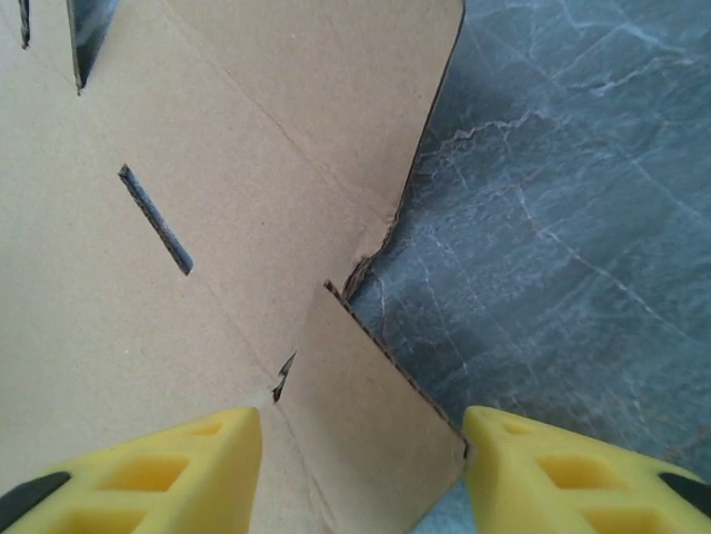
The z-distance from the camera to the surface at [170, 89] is 156 mm.
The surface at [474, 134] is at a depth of 97 mm.
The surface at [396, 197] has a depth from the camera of 106 mm.
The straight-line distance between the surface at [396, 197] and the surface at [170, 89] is 104 mm.
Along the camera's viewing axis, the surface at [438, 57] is 102 mm out.
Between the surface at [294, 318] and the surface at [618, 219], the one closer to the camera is the surface at [618, 219].
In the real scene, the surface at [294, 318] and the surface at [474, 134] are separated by 67 mm, point to point.
